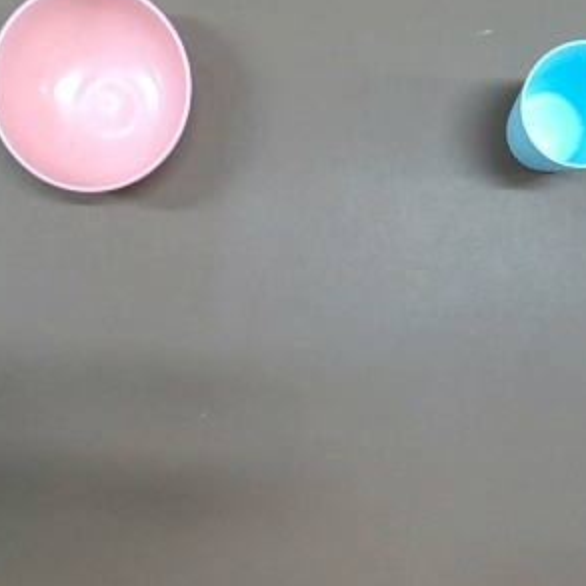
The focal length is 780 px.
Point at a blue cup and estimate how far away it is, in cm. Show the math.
Location: (581, 107)
Endpoints: (577, 41), (577, 169)
Span in the image = 169 - 41 = 128 px
Actual span ~ 8.4 cm
Distance = focal length * actual span / span in the image = 780 * 8.4 / 128 = 51.2 cm
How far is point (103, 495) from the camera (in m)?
0.576
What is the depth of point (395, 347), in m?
0.558
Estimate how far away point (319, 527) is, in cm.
57.4
